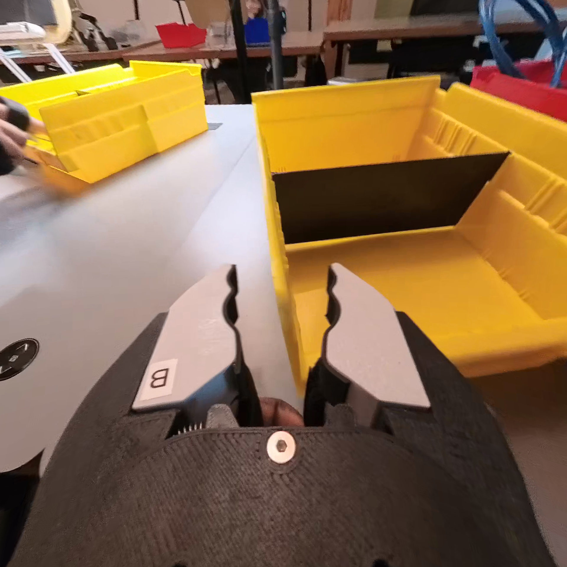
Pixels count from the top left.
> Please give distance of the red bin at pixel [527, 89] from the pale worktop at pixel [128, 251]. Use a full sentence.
The estimated distance from the pale worktop at pixel [128, 251] to the red bin at pixel [527, 89] is 45.4 centimetres.
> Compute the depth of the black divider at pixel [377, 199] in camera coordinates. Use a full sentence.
From where the picture was taken, the black divider at pixel [377, 199] is about 21.4 centimetres away.
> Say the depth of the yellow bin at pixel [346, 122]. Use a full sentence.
Relative to the camera, the yellow bin at pixel [346, 122] sits at a depth of 28.2 centimetres.
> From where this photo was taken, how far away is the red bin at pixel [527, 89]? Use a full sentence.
The red bin at pixel [527, 89] is at a depth of 24.4 centimetres.
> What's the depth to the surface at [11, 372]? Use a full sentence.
The distance between the lens and the surface at [11, 372] is 18.2 centimetres.
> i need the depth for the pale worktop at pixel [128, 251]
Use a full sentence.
The depth of the pale worktop at pixel [128, 251] is 26.5 centimetres.
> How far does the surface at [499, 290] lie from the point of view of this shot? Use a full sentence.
Looking through the camera, the surface at [499, 290] is about 20.0 centimetres away.
